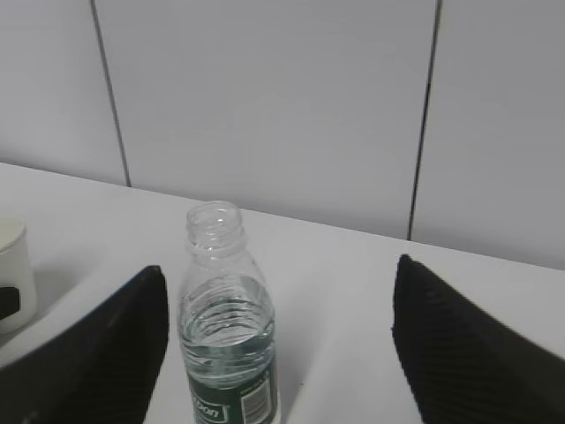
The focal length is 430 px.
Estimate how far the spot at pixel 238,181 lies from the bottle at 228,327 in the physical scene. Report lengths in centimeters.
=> 34.7 cm.
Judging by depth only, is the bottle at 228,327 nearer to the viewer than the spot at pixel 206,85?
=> Yes.
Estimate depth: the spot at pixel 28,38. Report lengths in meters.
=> 0.610 m.
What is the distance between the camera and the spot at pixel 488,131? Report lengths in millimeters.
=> 441 mm.
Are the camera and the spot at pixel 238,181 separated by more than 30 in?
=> No.
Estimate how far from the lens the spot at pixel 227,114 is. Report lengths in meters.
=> 0.542 m.
